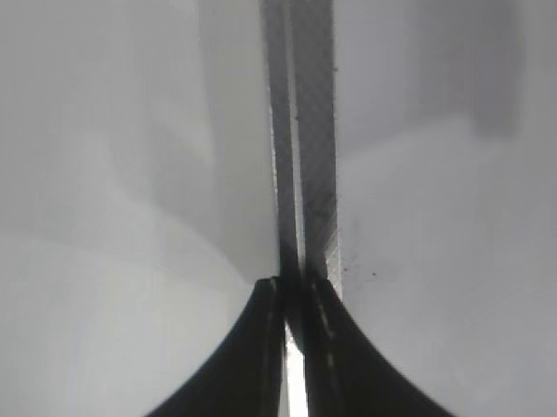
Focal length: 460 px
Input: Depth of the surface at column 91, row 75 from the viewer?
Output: Around 12 cm
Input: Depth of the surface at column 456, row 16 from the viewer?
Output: Around 11 cm
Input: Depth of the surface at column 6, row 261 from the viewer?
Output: Around 13 cm
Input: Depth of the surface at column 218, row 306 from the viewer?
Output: Around 13 cm
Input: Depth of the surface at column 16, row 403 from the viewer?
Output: Around 14 cm
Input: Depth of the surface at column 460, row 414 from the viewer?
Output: Around 14 cm
